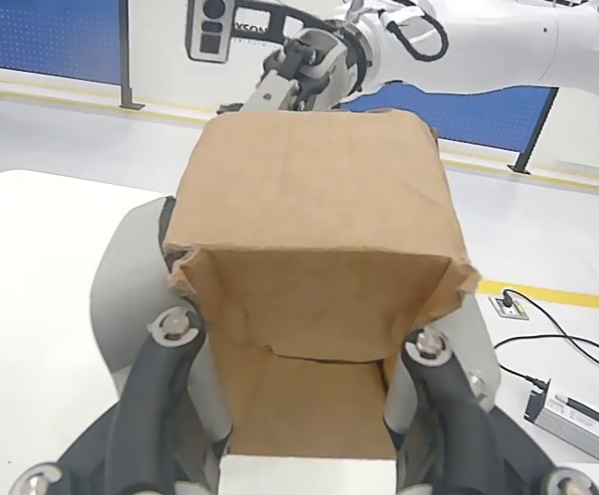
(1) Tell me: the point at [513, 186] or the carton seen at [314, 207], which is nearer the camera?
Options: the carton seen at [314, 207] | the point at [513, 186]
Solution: the carton seen at [314, 207]
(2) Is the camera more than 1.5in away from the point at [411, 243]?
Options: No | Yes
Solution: Yes
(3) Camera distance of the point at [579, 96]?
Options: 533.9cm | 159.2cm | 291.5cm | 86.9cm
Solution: 291.5cm
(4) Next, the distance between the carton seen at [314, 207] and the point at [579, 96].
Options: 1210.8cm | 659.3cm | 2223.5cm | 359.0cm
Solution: 359.0cm
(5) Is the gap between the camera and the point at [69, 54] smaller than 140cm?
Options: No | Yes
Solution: No
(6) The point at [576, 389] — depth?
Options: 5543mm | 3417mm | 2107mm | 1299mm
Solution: 1299mm
